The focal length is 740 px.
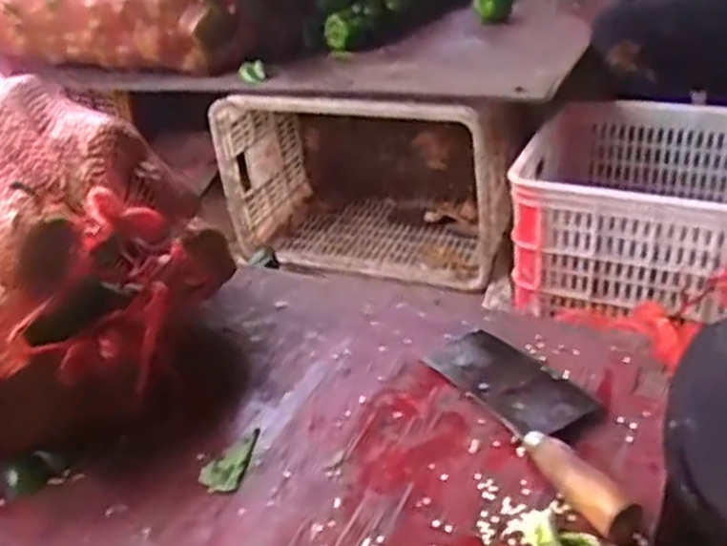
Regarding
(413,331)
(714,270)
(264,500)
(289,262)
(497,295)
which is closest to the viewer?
(264,500)

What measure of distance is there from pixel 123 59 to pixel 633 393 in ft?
4.046

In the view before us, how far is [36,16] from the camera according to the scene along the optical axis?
4.846ft

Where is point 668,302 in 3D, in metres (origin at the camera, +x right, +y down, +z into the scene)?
(0.454, 0.043, 1.103)

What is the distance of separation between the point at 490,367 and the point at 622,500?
18.4cm

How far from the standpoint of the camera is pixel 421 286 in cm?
139.0

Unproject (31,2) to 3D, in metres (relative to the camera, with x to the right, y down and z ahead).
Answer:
(-0.655, -0.534, 1.463)

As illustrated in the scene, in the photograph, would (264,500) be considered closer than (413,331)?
Yes

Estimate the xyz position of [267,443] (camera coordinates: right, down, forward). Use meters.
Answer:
(-0.079, 0.140, 0.607)

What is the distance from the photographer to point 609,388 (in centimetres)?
61.3

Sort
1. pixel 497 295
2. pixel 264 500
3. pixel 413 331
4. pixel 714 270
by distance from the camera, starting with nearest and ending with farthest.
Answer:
pixel 264 500
pixel 413 331
pixel 714 270
pixel 497 295

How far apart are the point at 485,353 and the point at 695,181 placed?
0.864m

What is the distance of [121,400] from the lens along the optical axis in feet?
1.991

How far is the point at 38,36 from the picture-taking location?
59.48 inches

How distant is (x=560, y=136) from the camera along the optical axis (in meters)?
1.364

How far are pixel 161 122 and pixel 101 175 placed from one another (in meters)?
1.400

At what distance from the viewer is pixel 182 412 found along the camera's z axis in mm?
618

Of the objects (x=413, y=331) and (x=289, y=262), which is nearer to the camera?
(x=413, y=331)

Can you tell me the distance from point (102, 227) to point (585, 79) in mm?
928

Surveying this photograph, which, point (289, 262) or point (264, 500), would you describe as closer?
point (264, 500)

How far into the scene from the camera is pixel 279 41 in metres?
1.478

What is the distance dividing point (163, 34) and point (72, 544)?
1068 millimetres

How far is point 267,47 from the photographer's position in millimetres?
1496
